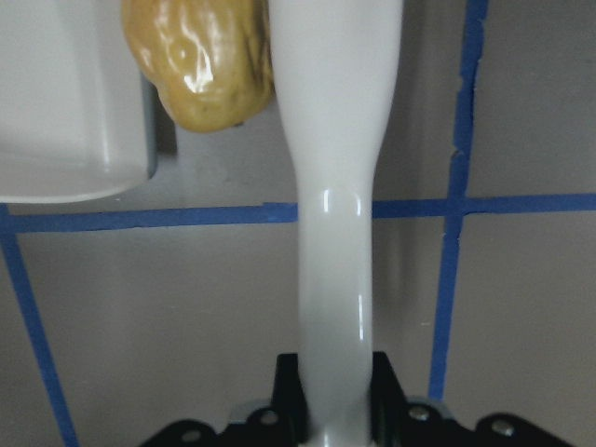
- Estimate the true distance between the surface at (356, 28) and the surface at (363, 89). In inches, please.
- 0.7 inches
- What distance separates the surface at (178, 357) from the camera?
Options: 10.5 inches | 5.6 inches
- 10.5 inches
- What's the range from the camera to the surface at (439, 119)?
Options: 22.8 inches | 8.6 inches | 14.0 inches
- 8.6 inches
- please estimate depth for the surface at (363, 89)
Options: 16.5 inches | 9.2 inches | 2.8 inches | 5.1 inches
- 5.1 inches
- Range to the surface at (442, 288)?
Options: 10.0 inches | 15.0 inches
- 10.0 inches
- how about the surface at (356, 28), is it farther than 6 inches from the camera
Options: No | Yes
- No
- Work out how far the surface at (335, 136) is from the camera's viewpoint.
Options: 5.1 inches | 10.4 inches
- 5.1 inches
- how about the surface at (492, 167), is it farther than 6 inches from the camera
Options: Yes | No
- Yes
